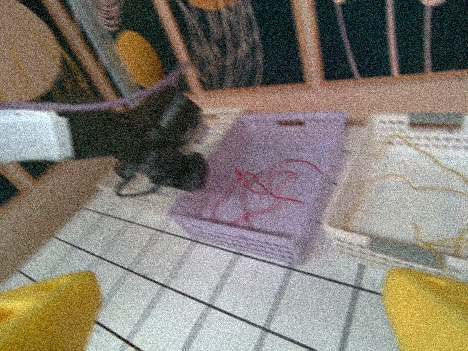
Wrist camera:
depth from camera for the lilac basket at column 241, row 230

About 45.0 cm

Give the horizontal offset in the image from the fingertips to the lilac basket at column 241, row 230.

0.9 cm to the right

